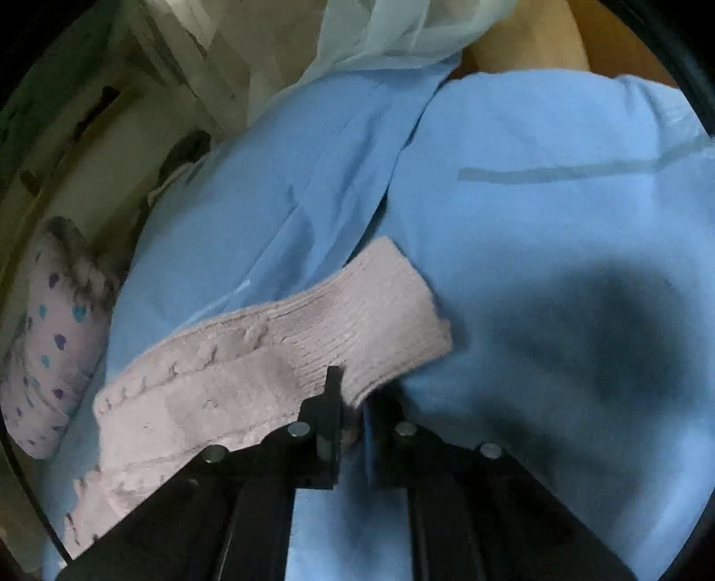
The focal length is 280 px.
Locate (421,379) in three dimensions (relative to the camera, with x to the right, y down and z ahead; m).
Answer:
(0.030, 0.029, 0.106)

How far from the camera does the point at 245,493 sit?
2.05 inches

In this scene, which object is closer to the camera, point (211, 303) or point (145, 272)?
point (211, 303)

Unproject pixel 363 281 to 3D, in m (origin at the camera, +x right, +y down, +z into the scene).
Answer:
(0.008, -0.011, 0.119)

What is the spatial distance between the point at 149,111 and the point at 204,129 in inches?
15.51

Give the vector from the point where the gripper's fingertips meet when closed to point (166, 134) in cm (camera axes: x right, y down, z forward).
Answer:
(-73.1, -73.3, 64.1)

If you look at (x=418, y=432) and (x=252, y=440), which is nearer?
(x=418, y=432)

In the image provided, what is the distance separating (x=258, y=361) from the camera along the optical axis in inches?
4.70

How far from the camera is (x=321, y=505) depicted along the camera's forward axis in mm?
89

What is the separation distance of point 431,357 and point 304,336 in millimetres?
56

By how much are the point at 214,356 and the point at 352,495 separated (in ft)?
0.28

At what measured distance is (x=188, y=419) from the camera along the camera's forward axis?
0.11 meters

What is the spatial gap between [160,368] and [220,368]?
0.123 ft

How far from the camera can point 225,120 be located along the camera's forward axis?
547mm

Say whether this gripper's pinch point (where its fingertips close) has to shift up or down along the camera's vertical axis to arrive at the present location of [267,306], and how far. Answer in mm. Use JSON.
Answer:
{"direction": "up", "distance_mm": 36}

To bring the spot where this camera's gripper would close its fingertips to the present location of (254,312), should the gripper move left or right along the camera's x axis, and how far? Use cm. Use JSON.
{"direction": "left", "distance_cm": 4.3}

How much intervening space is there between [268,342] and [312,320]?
0.02 m

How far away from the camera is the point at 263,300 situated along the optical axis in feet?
0.40

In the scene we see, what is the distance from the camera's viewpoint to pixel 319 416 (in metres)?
0.08

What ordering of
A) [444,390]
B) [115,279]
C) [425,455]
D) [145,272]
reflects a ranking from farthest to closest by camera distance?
[115,279] > [145,272] > [444,390] > [425,455]

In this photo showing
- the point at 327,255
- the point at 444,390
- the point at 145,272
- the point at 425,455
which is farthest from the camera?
the point at 145,272

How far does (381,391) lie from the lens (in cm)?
10.3

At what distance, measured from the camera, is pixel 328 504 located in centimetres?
8.9

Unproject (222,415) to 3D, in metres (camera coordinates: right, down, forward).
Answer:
(-0.059, 0.052, 0.114)

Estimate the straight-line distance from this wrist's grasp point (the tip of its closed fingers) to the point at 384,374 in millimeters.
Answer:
36

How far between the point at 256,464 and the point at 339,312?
73mm
